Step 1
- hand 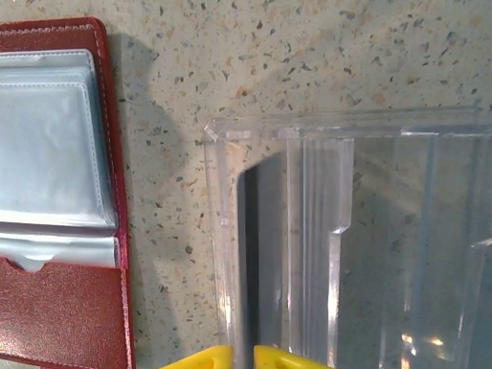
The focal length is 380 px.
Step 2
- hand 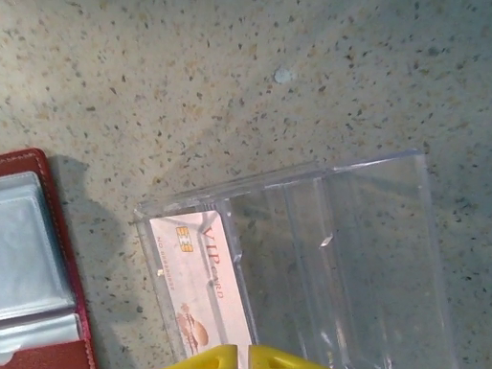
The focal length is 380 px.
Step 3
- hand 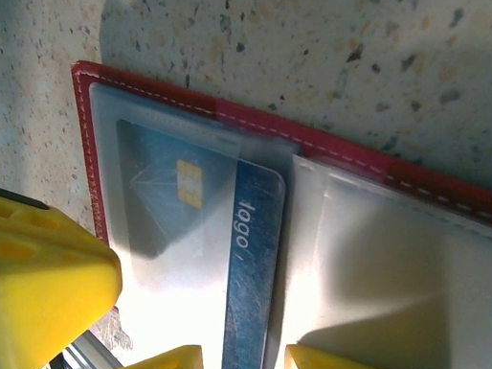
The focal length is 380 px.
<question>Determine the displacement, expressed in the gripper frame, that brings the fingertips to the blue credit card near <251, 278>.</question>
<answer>2 millimetres right; 21 millimetres up; 7 millimetres forward.</answer>
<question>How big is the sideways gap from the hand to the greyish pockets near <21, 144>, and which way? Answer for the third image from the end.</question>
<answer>89 millimetres left.</answer>
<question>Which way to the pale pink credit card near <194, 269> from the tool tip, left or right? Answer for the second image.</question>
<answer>Left.</answer>
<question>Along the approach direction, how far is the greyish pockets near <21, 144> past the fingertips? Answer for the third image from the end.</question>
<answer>80 millimetres.</answer>
